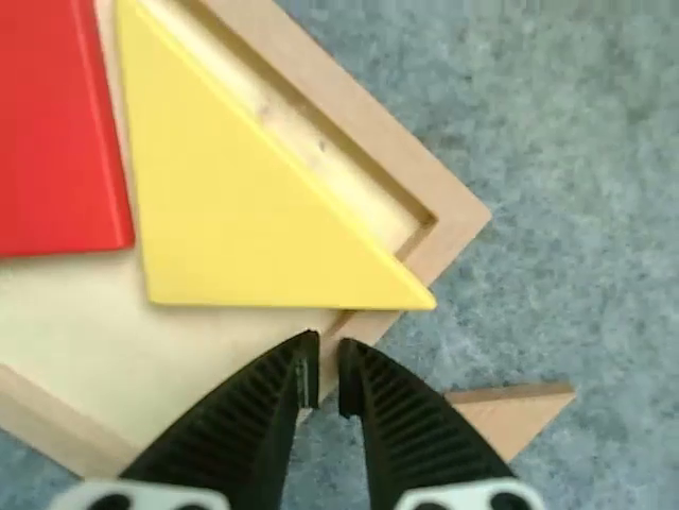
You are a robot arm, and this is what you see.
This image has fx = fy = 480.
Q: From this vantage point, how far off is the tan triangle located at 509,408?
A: 12.5 cm
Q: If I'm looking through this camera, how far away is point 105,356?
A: 12.2 cm
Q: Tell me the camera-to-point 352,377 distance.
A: 11.0 cm
